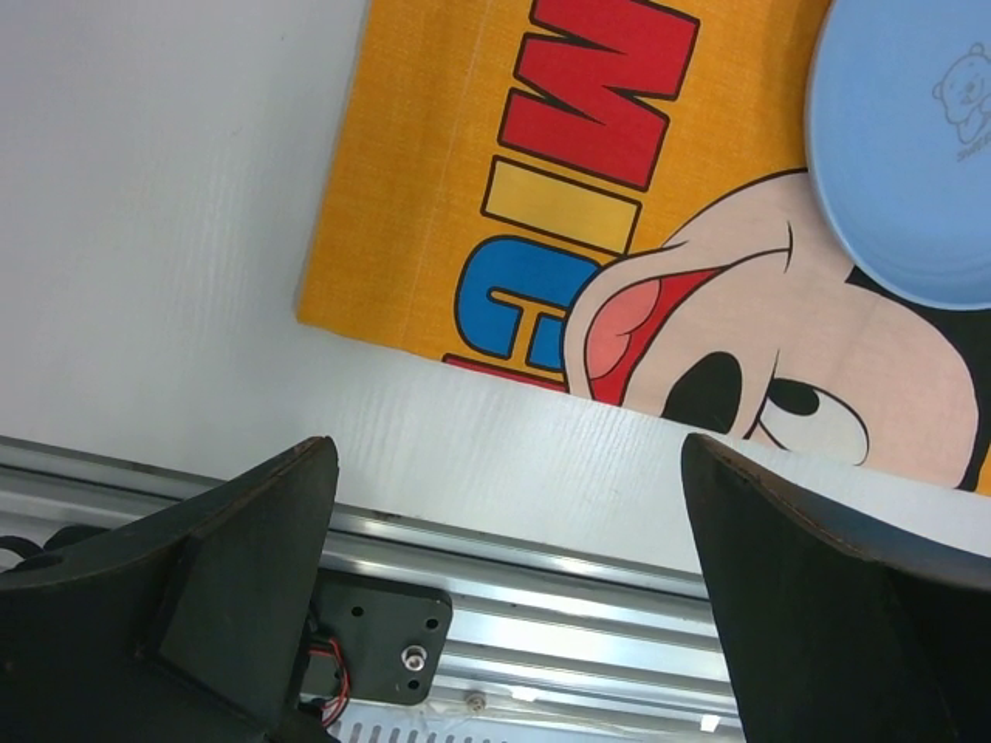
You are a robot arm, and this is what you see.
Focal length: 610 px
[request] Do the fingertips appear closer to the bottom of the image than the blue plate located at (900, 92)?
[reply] yes
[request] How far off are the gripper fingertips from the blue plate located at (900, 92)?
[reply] 10.8 in
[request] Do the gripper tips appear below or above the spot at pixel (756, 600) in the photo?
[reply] above
